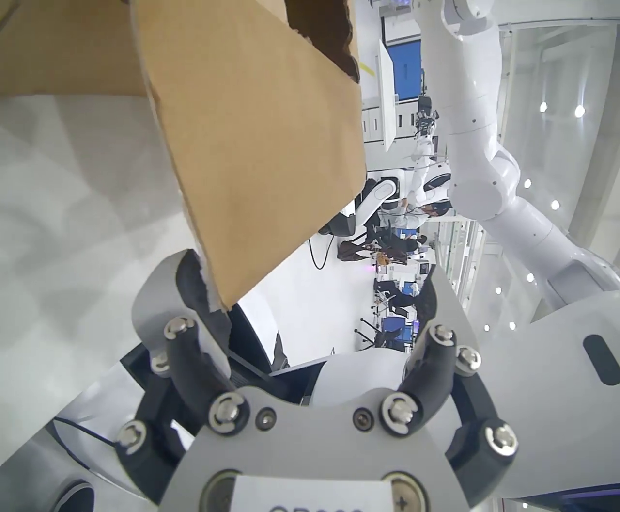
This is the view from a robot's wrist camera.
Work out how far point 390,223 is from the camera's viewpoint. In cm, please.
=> around 251 centimetres
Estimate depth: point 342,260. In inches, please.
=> around 112 inches
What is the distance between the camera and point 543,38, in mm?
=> around 5262 millimetres
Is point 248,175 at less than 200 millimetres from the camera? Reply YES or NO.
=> YES
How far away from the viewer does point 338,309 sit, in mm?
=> around 2942 millimetres
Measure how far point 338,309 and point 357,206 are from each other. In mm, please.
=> around 1401 millimetres
